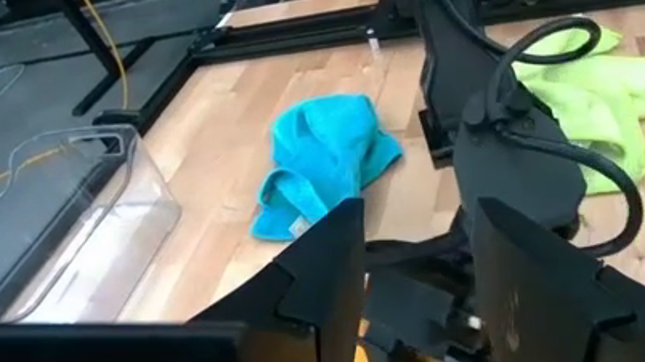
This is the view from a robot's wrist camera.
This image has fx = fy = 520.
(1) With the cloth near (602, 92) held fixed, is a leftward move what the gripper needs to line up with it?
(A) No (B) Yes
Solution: (A)
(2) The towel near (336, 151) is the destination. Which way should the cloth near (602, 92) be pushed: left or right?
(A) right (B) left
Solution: (B)
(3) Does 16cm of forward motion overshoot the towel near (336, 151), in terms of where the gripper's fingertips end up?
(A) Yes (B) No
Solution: (B)
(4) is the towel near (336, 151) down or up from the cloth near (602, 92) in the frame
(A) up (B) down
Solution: (B)
